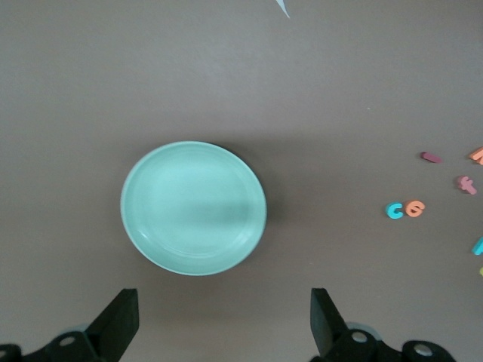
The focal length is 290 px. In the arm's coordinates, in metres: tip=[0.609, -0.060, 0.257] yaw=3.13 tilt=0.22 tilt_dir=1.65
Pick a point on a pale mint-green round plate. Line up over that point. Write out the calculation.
Pale mint-green round plate: at (193, 204)
Spot straight below the gripper: (232, 173)
Gap right in the image ≈ -0.057 m
Gap up in the image ≈ -0.044 m
Image right, in the arm's axes = (cos(yaw), sin(yaw)) = (cos(3.13), sin(3.13)) = (-1.000, 0.012)
Image up, in the arm's axes = (-sin(yaw), cos(yaw)) = (-0.012, -1.000)
Move = gap right * image right + gap up * image up = -0.057 * (-1.000, 0.012) + (-0.044) * (-0.012, -1.000) = (0.058, 0.043) m
Goal = tip + move = (0.609, -0.060) + (0.058, 0.043) = (0.667, -0.017) m
Length of the move = sqrt(0.058^2 + 0.043^2) = 0.072 m
Lined up before the move (within 0.02 m)? 0.072 >= 0.02, so no
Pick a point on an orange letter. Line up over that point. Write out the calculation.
Orange letter: at (413, 207)
Spot straight below the gripper: (232, 173)
Gap right in the image ≈ 0.265 m
Gap up in the image ≈ -0.058 m
Image right, in the arm's axes = (cos(yaw), sin(yaw)) = (cos(3.13), sin(3.13)) = (-1.000, 0.012)
Image up, in the arm's axes = (-sin(yaw), cos(yaw)) = (-0.012, -1.000)
Move = gap right * image right + gap up * image up = 0.265 * (-1.000, 0.012) + (-0.058) * (-0.012, -1.000) = (-0.264, 0.061) m
Goal = tip + move = (0.609, -0.060) + (-0.264, 0.061) = (0.345, 0.001) m
Length of the move = sqrt((-0.264)^2 + 0.061^2) = 0.271 m
Lined up before the move (within 0.02 m)? 0.271 >= 0.02, so no
